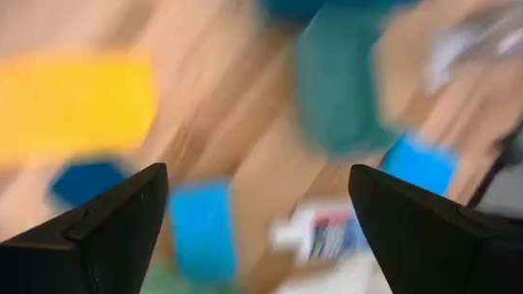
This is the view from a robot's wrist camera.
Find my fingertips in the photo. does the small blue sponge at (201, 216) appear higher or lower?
In the photo, the small blue sponge at (201, 216) appears lower than the fingertips.
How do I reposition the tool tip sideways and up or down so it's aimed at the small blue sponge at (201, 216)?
Move 4.6 centimeters left and 14.9 centimeters down to align with the small blue sponge at (201, 216).
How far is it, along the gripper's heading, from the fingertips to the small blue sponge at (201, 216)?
The small blue sponge at (201, 216) is 17.9 centimeters ahead.
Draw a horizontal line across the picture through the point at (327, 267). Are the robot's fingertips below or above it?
In the picture, the robot's fingertips are above the point at (327, 267).
